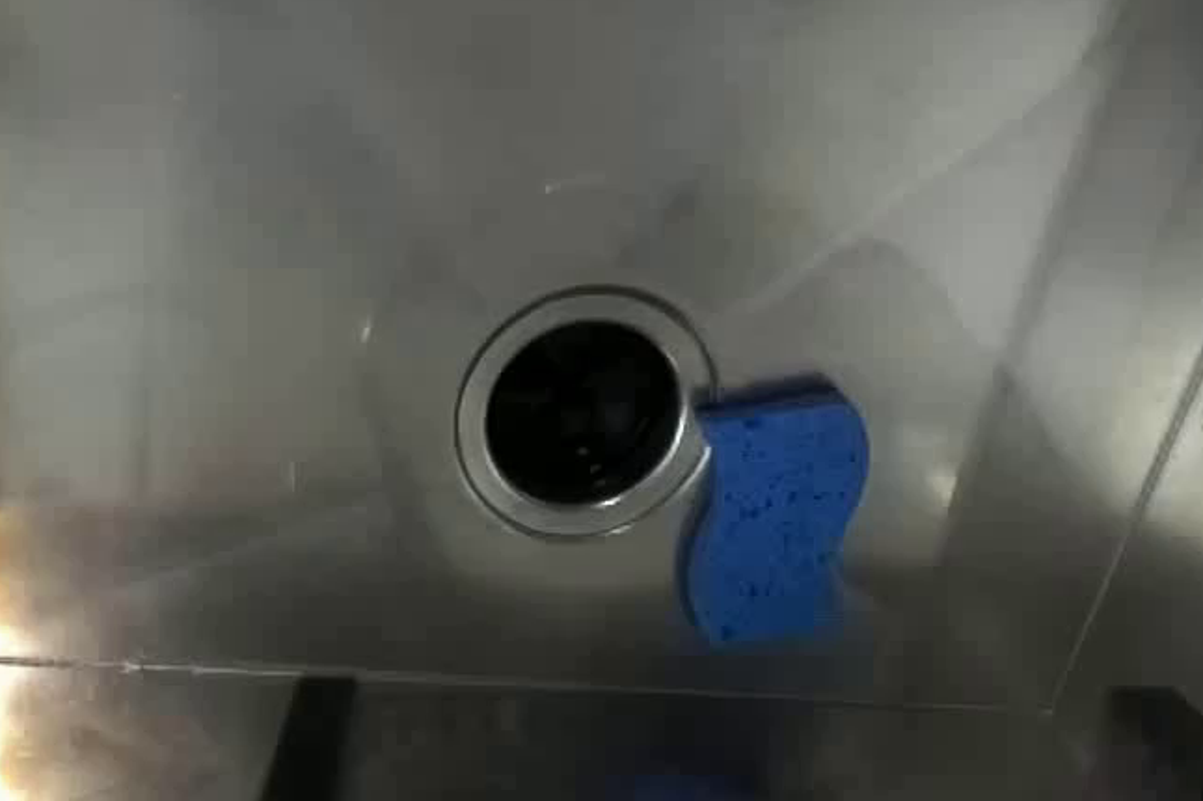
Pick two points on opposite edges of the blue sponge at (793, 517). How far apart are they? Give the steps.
True size ≈ 6.3 cm
Edge pixels: (703, 508), (848, 524)
Size in the image = √((848 − 703)² + (524 − 508)²) = 146 px
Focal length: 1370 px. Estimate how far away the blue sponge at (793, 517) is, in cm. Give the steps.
Distance from the camera = focal length × true size / size in the image = 1370 × 6.3 / 146 = 59.1 cm
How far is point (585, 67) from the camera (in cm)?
47.2
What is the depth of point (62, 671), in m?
0.571
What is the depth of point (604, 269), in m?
0.514
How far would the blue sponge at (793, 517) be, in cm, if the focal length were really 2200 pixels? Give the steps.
Distance from the camera = focal length × true size / size in the image = 2200 × 6.3 / 146 = 94.9 cm
